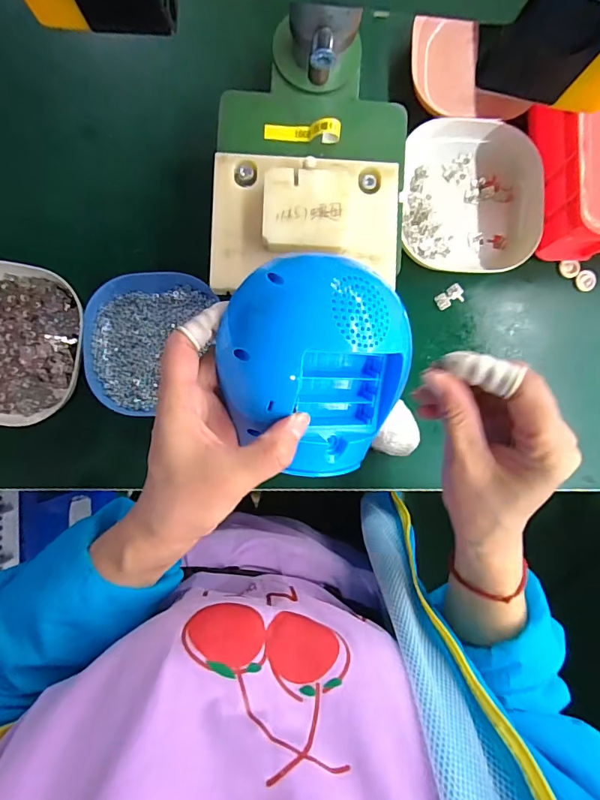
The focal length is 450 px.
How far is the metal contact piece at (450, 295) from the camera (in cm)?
44.7
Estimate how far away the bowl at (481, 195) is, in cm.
43.4
